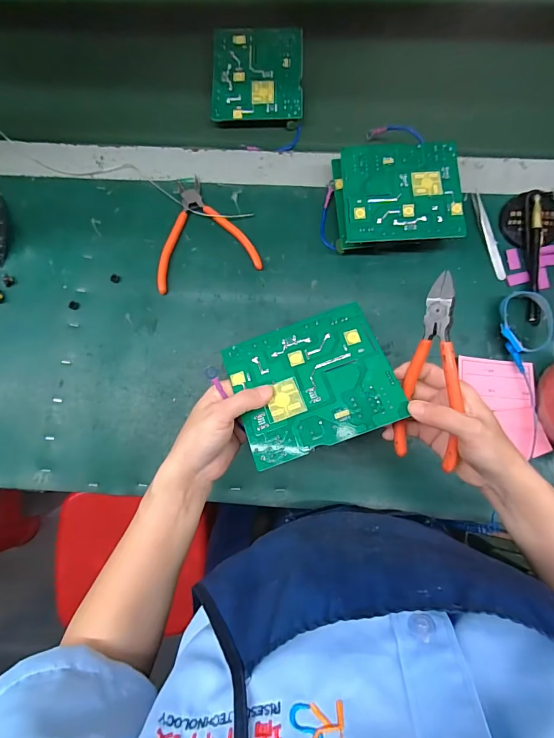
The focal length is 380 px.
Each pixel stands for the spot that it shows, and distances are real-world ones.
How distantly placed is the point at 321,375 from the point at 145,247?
295mm

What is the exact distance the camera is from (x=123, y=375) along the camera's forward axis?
451 mm

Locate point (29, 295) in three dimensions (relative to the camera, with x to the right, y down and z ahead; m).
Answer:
(-0.310, -0.092, 0.468)

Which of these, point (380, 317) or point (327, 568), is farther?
point (380, 317)

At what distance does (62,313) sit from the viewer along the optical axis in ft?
1.513

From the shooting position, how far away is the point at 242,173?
0.480 metres

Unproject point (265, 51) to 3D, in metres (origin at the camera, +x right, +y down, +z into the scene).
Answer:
(-0.015, -0.408, 0.482)

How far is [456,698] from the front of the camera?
0.517 feet

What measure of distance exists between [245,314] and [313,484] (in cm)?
21.8

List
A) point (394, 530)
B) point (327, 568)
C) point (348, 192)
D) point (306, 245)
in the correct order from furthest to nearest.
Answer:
point (306, 245) > point (348, 192) > point (394, 530) > point (327, 568)

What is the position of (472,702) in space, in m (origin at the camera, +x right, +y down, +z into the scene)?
(0.080, 0.137, 0.153)

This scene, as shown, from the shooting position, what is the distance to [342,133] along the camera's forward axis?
48.7cm

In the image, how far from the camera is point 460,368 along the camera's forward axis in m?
0.430

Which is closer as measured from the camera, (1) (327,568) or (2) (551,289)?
(1) (327,568)

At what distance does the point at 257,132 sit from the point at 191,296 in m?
0.237

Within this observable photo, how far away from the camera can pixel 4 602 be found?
1.203m

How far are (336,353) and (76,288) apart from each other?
34.4 cm

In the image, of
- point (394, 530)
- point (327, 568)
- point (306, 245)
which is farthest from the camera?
point (306, 245)

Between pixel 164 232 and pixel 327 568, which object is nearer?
pixel 327 568

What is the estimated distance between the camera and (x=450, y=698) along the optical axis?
0.159 m

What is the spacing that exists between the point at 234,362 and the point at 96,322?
0.232 m

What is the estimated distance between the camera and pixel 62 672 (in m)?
0.232

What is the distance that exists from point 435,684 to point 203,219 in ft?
1.555
